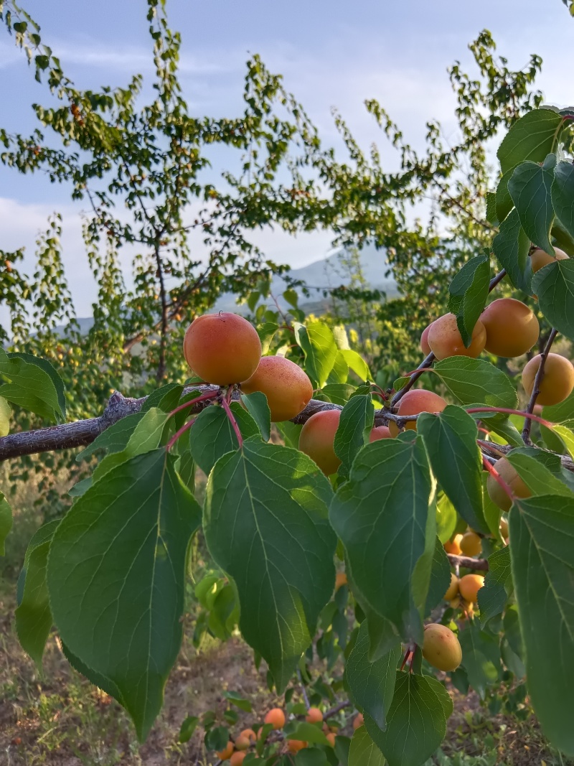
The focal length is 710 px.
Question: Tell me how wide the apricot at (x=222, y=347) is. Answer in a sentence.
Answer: The real width of the apricot at (x=222, y=347) is roughly 0.041 metres.

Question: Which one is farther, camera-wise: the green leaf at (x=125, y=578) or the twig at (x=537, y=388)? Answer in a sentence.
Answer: Checking the green leaf at (x=125, y=578) against the twig at (x=537, y=388), the farther from the camera turns out to be the twig.

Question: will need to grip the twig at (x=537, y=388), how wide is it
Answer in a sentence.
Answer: The twig at (x=537, y=388) measures 0.004 metres across.

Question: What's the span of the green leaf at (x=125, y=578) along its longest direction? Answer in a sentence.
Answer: The longest measurement of the green leaf at (x=125, y=578) is around 0.119 metres.

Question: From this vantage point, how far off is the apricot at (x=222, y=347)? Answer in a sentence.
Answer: In camera coordinates, the apricot at (x=222, y=347) has a depth of 0.367 metres.

